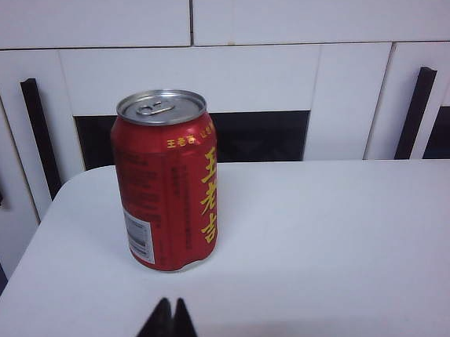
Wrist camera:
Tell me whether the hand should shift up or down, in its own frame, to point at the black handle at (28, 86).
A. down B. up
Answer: A.
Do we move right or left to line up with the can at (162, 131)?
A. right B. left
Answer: B.
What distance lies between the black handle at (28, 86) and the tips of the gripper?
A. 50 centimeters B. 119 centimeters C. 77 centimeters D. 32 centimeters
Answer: D.
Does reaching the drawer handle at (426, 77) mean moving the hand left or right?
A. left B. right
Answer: B.
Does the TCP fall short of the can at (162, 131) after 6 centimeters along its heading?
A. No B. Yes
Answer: B.
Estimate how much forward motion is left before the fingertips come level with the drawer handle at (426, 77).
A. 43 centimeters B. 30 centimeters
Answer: B.
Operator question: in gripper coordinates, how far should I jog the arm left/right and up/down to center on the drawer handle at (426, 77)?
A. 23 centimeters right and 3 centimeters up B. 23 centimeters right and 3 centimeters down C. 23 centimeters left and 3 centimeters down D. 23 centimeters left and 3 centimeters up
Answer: B.
